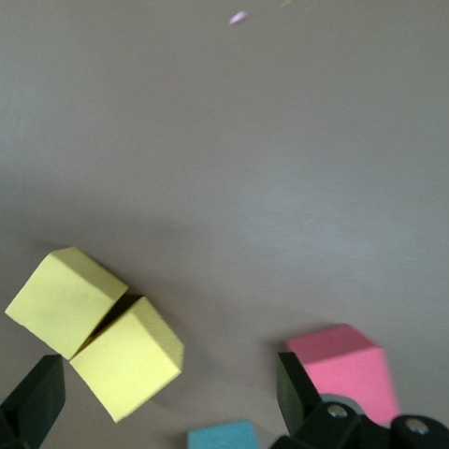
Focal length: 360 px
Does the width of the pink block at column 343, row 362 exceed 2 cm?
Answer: Yes.
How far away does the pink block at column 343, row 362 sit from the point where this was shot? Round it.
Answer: 27 cm.
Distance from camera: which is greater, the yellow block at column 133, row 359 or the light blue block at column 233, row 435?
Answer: The light blue block.
